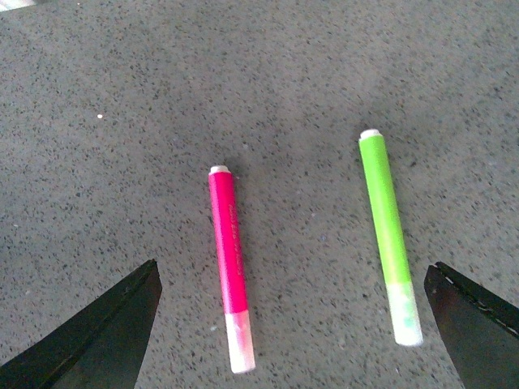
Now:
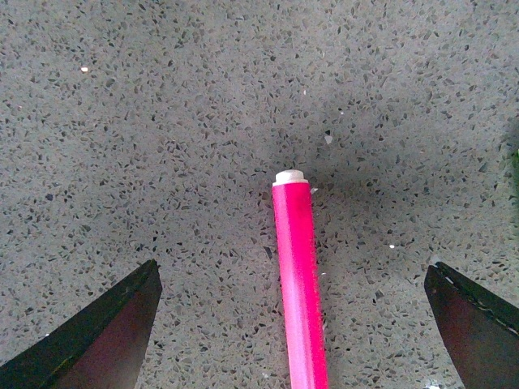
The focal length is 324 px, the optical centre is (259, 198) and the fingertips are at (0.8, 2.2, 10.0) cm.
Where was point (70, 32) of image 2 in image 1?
[92, 95]
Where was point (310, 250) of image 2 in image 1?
[233, 236]
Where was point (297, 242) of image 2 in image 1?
[224, 225]
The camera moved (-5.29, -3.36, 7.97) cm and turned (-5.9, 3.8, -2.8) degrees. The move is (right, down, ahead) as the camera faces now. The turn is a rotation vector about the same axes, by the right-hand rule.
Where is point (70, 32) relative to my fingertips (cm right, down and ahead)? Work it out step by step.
Match in image 1: (92, 95)
Lens distortion: small, but the point shifts too little to triangulate reliably
Depth ≈ 15.7 cm
Right of the camera ≈ -9.3 cm
Down from the camera ≈ -8.1 cm
From the fingertips = (right, down, depth) - fingertips = (-9.3, -8.1, 15.7) - (0.8, 2.2, 10.0) = (-10.1, -10.3, 5.7) cm
Between the fingers? no
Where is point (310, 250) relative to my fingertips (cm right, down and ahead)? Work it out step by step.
Match in image 1: (233, 236)
Lens distortion: small
Corrected for the turn = (233, 236) rotated by (5.9, -3.8, 2.8) degrees = (210, 201)
Parallax in x = 210 - 310 = -100 px
Pixels from centre = 210 - 259 = -49 px
Depth = (focal length · move right - pixels from centre · move ahead) / parallax = (324 · (-5.29) - (-49) · 7.97) / (-100) = (-1713.96 - (-390.53)) / (-100) = -1323.43 / (-100) = 13.2 cm
Right of the camera = (x - centre x) · depth / focal length = (310 - 259) · 13.2 / 324 = 2.1 cm
Down from the camera = (y - centre y) · depth / focal length = (250 - 198) · 13.2 / 324 = 2.1 cm
From the fingertips = (right, down, depth) - fingertips = (2.1, 2.1, 13.2) - (0.8, 2.2, 10.0) = (1.3, -0.1, 3.2) cm
Between the fingers? no
